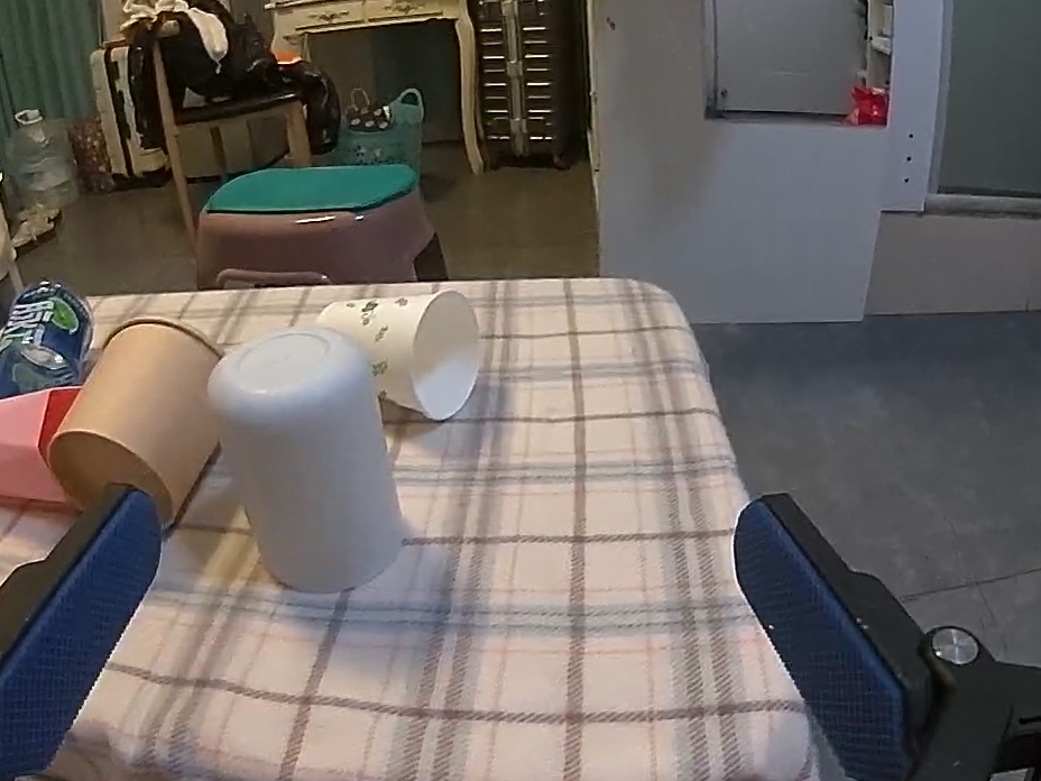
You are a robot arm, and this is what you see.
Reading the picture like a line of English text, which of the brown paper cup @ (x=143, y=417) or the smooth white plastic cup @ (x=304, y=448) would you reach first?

The brown paper cup.

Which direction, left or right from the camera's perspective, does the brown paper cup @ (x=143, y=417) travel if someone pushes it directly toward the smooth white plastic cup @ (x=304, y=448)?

Right.

